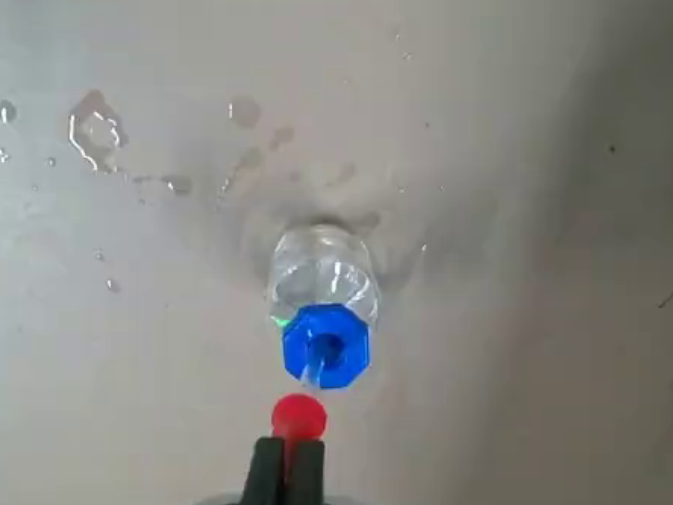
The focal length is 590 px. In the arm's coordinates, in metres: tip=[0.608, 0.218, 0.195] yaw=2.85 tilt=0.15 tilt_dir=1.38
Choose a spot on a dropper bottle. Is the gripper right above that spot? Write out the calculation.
Dropper bottle: pixel (323, 293)
Going straight down, the gripper lands at: (300, 343)
Offset right in the picture ≈ 0.010 m
Offset up in the picture ≈ 0.008 m
Picture right, in the arm's axes = (cos(yaw), sin(yaw)) = (cos(2.85), sin(2.85)) = (-0.958, 0.287)
Picture up, in the arm's axes = (-sin(yaw), cos(yaw)) = (-0.287, -0.958)
Move = offset right · picture right + offset up · picture up = 0.010 · (-0.958, 0.287) + 0.008 · (-0.287, -0.958) = (-0.012, -0.005) m
Goal = tip + move = (0.608, 0.218) + (-0.012, -0.005) = (0.596, 0.213) m
Distance to move = √((-0.012)² + (-0.005)²) = 0.013 m
Lined up (within 0.02 m)? 0.013 < 0.02, so yes
